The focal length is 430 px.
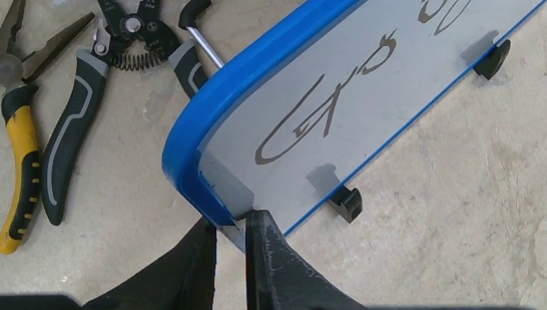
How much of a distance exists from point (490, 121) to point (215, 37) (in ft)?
0.693

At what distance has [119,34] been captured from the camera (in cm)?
26.0

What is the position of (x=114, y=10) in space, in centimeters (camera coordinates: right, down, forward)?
(-9.8, -8.9, 25.9)

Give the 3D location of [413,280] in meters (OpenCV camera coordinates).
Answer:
(0.098, 0.088, 0.306)

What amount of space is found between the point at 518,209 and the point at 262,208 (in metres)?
0.262

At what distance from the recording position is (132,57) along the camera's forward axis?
0.266 meters

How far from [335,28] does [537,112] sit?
31.9 centimetres

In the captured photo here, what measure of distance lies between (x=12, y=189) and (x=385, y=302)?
251mm

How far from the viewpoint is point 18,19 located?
249 millimetres

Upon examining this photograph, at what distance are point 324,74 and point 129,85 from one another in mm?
204

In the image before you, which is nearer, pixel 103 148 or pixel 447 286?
pixel 103 148

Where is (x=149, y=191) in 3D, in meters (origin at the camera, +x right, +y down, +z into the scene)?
(-0.078, 0.023, 0.269)

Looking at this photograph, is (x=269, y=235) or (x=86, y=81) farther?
(x=86, y=81)

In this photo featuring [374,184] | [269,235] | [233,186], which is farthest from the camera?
[374,184]

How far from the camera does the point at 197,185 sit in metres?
0.084

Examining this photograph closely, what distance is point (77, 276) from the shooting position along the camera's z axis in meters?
0.257

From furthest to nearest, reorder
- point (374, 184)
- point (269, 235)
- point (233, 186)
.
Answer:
1. point (374, 184)
2. point (269, 235)
3. point (233, 186)

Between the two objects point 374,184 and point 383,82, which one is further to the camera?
point 374,184

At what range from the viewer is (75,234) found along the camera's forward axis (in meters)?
0.258

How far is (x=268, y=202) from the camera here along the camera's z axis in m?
0.143

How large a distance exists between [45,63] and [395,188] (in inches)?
9.49

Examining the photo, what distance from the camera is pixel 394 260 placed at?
0.303 m

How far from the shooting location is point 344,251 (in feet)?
0.969
